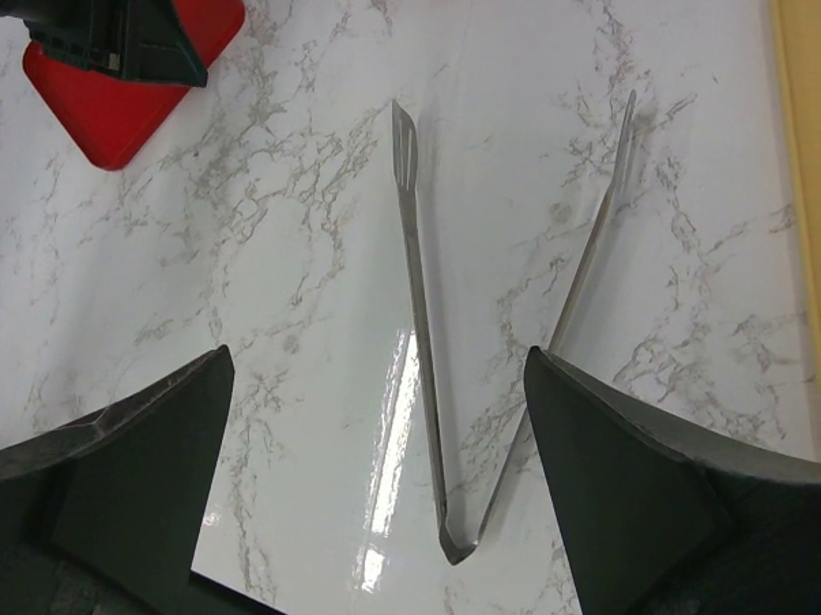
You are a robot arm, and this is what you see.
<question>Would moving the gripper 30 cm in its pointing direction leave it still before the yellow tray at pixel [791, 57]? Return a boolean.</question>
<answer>false</answer>
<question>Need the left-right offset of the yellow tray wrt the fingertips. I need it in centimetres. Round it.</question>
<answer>22 cm right</answer>
